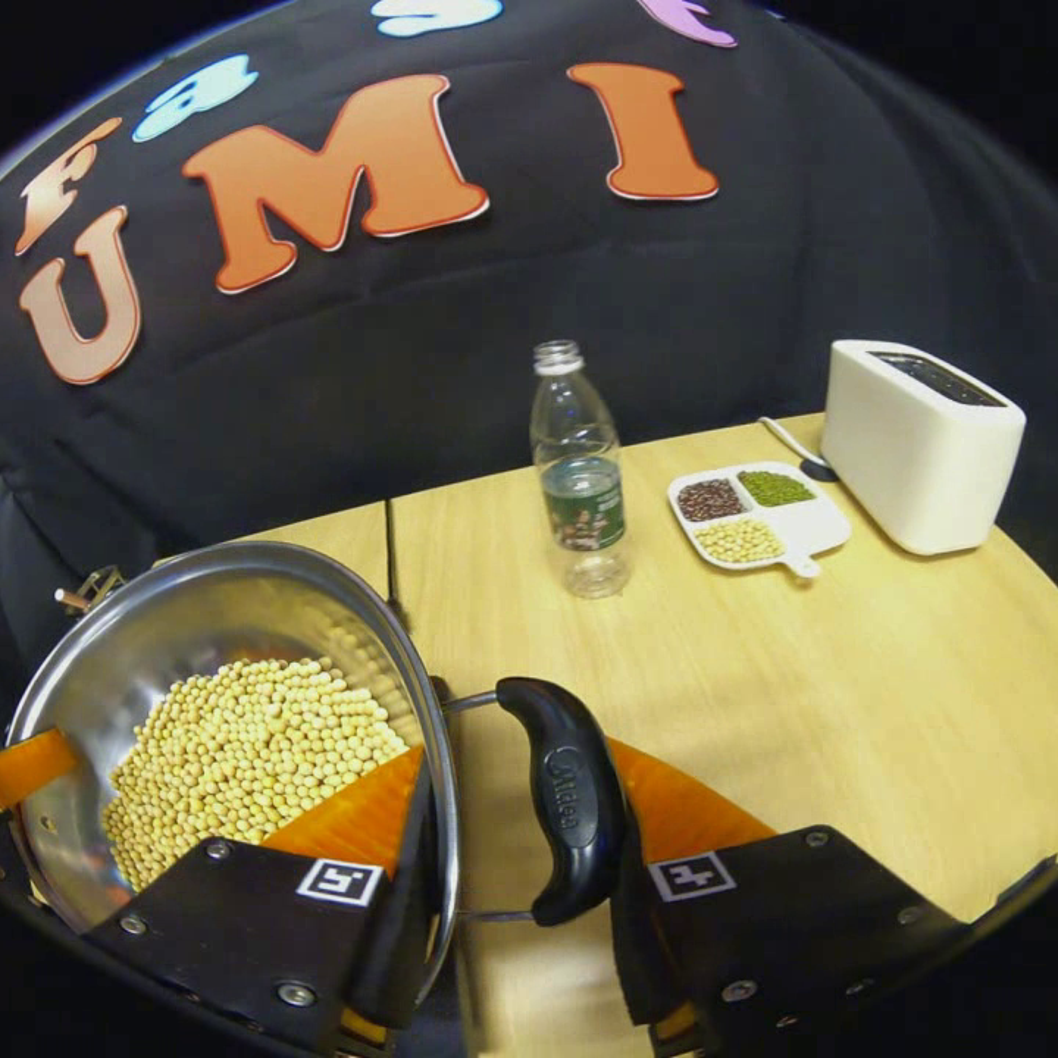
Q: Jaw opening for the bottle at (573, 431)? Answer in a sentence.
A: My estimate is 0.056 m.
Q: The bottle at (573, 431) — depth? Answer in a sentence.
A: It's roughly 0.300 m from the lens.
